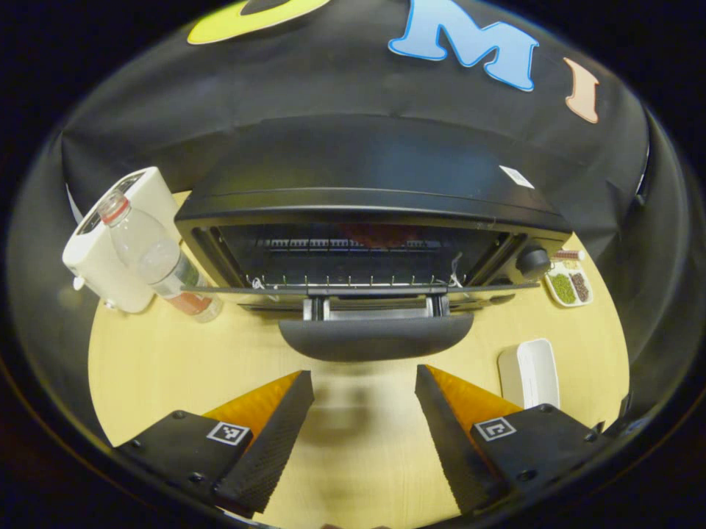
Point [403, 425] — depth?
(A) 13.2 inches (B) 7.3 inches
B

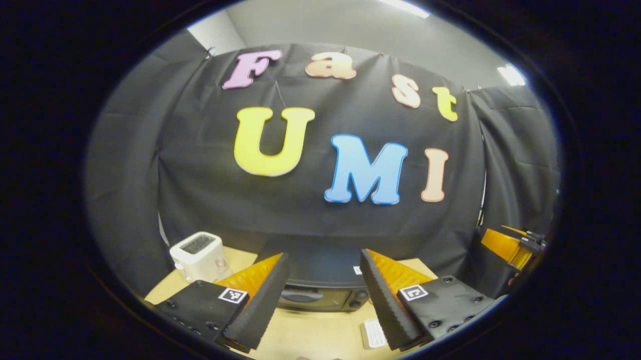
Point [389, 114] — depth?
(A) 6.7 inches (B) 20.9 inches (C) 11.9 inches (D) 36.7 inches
B

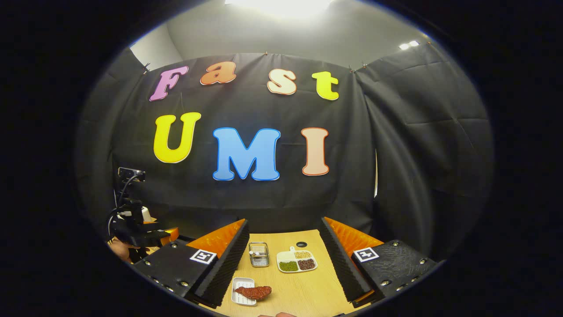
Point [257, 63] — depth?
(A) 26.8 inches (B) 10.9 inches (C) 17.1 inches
A

